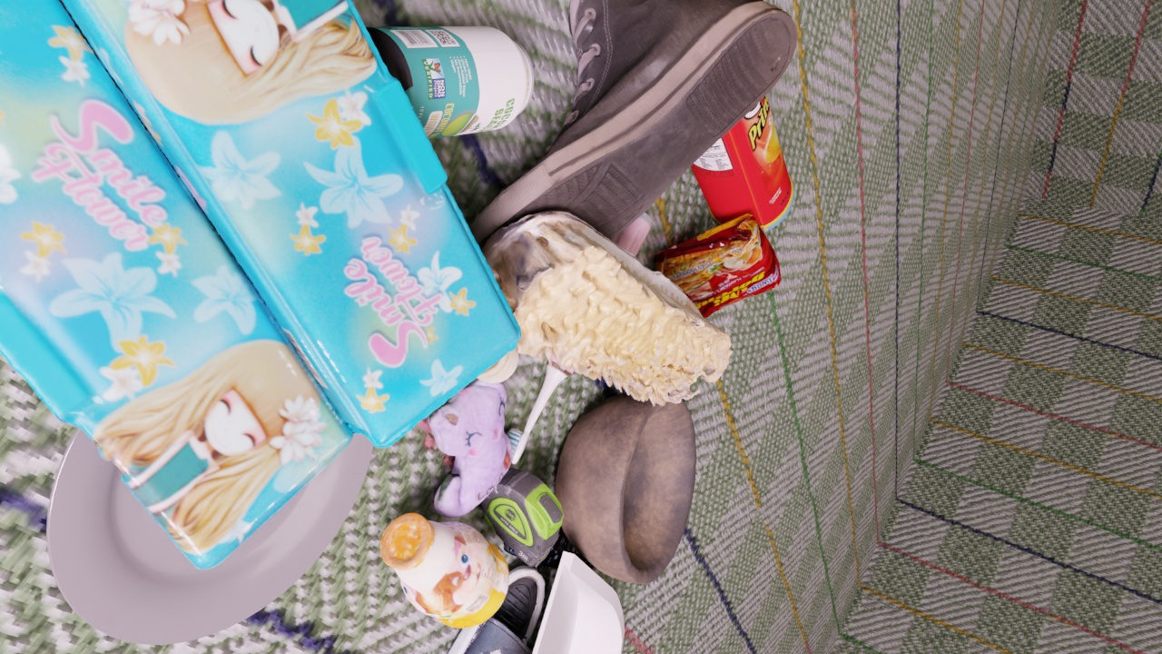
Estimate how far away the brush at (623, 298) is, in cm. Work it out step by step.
Edge pixels: (491, 236), (711, 382)
True span parallel to the image plane ≈ 18.0 cm
Span in the image = sqrt((711 - 491)^2 + (382 - 236)^2) = 264 px
Focal length ≈ 830 px
Distance from the camera = focal length * true span / span in the image = 830 * 18.0 / 264 = 56.6 cm
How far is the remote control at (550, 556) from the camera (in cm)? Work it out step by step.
Edge pixels: (504, 545), (594, 568)
True span parallel to the image plane ≈ 8.1 cm
Span in the image = sqrt((594 - 504)^2 + (568 - 545)^2) = 93 px
Distance from the camera = focal length * true span / span in the image = 830 * 8.1 / 93 = 72.3 cm
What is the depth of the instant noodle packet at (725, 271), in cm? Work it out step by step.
Edge pixels: (657, 270), (759, 223)
True span parallel to the image plane ≈ 10.3 cm
Span in the image = sqrt((759 - 657)^2 + (270 - 223)^2) = 112 px
Distance from the camera = focal length * true span / span in the image = 830 * 10.3 / 112 = 76.3 cm
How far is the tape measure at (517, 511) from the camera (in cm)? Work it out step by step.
Edge pixels: (489, 493), (555, 545)
True span parallel to the image plane ≈ 6.2 cm
Span in the image = sqrt((555 - 489)^2 + (545 - 493)^2) = 84 px
Distance from the camera = focal length * true span / span in the image = 830 * 6.2 / 84 = 61.3 cm
